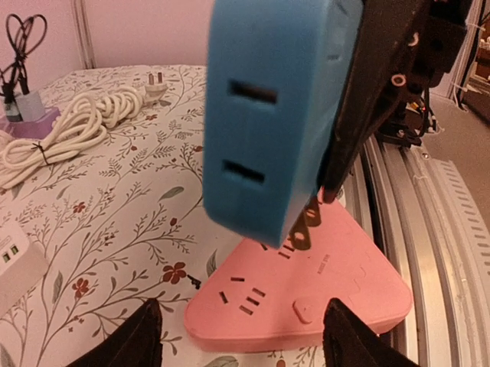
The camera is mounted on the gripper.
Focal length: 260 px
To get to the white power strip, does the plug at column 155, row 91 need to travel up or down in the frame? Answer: down
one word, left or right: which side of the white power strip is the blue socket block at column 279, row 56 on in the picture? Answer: right
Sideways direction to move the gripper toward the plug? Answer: left
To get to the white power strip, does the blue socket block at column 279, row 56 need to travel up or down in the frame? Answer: down
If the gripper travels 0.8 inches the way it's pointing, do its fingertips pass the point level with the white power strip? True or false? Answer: false
